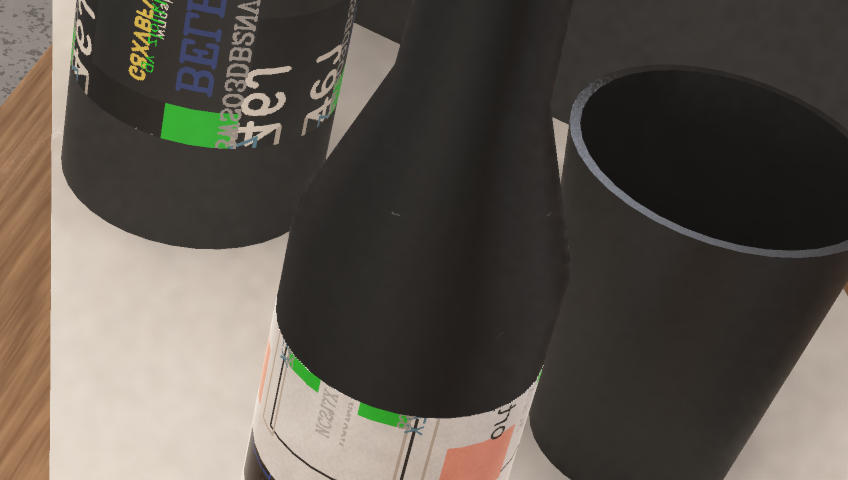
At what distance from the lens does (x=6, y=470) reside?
19.87 inches

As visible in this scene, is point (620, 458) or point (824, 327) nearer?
point (620, 458)

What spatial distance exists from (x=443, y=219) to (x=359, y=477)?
0.065 metres

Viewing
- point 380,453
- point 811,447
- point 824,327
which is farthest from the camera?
point 824,327

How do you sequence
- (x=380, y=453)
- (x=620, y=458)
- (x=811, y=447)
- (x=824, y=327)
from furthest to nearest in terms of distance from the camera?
(x=824, y=327) → (x=811, y=447) → (x=620, y=458) → (x=380, y=453)

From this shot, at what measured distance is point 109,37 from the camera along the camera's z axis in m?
0.564

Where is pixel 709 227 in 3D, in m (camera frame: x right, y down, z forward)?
(0.087, -0.004, 0.562)

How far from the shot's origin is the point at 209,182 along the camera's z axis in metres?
0.582

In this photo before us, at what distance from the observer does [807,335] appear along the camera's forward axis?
1.666 ft

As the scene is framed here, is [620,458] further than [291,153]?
No

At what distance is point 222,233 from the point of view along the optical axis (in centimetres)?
59.6

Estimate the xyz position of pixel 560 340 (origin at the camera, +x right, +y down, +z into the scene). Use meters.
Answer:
(0.039, 0.028, 0.525)

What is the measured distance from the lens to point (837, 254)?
0.479 m

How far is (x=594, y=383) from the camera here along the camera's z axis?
0.518m

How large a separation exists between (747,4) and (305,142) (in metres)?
0.167

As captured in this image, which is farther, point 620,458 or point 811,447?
point 811,447

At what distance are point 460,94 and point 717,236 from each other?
22.8 cm

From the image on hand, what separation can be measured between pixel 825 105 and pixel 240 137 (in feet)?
0.690

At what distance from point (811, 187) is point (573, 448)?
0.103 meters

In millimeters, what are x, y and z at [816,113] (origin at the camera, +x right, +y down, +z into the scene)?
(113, -36, 533)

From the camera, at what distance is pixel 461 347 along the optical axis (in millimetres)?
371

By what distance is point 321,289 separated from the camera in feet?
1.227

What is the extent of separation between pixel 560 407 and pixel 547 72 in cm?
19.8
